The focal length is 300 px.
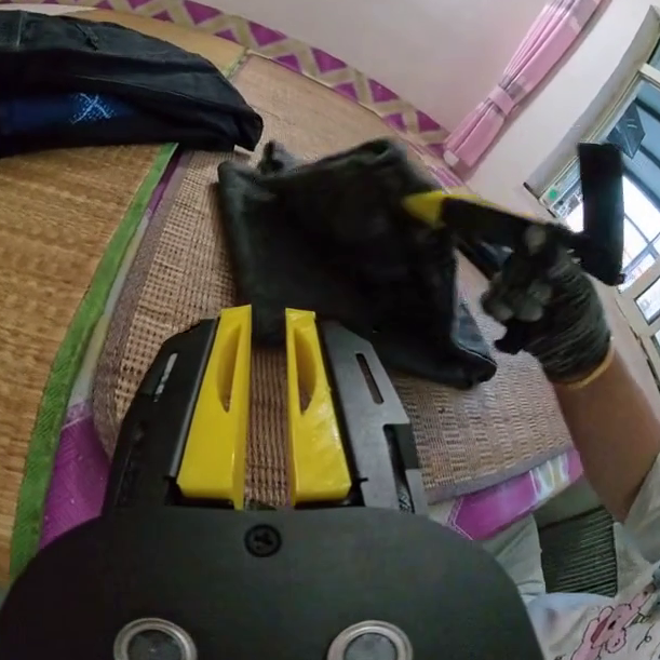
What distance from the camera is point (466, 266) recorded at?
0.640 m

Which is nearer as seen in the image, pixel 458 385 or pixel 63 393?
pixel 63 393

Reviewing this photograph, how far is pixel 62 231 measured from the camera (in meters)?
0.169

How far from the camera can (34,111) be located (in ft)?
0.474

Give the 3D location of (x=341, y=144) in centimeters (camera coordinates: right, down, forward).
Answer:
(4.7, -48.7, 71.9)

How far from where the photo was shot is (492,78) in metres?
1.459

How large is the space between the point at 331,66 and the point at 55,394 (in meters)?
2.038

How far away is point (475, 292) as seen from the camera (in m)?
0.589

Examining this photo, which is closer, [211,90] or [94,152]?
[94,152]

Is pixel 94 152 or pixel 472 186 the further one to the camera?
pixel 472 186

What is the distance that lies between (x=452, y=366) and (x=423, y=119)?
2064 millimetres

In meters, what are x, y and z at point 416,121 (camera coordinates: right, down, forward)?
(0.639, -1.375, 1.742)

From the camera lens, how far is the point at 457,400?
1.182 ft

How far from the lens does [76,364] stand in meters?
0.140

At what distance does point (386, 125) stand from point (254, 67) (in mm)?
839

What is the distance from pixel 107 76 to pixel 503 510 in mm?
683

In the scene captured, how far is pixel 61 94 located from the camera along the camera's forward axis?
158 millimetres

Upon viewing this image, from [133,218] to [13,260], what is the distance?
11.1 centimetres

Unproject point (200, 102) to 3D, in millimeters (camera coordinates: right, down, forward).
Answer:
(-151, -284, 289)

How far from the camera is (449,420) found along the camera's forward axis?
330 millimetres

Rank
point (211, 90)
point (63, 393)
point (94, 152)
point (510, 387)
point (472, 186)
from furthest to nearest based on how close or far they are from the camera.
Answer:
1. point (472, 186)
2. point (510, 387)
3. point (211, 90)
4. point (94, 152)
5. point (63, 393)

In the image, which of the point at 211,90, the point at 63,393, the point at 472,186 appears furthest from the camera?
the point at 472,186

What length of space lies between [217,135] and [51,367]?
0.354 m
